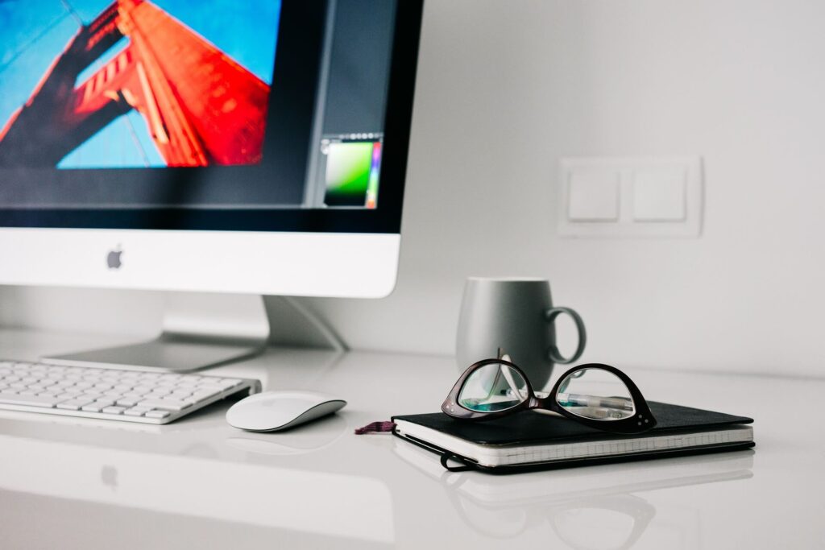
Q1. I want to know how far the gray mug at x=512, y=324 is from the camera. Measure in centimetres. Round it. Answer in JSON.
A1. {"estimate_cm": 84}

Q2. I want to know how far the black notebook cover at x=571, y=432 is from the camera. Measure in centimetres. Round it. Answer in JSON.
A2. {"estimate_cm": 63}

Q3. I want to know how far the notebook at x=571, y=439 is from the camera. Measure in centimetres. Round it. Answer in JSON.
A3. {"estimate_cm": 63}

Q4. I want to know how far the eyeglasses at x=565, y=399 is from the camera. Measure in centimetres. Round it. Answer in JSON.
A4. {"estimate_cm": 66}

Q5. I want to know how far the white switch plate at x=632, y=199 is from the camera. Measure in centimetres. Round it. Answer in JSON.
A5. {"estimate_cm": 103}

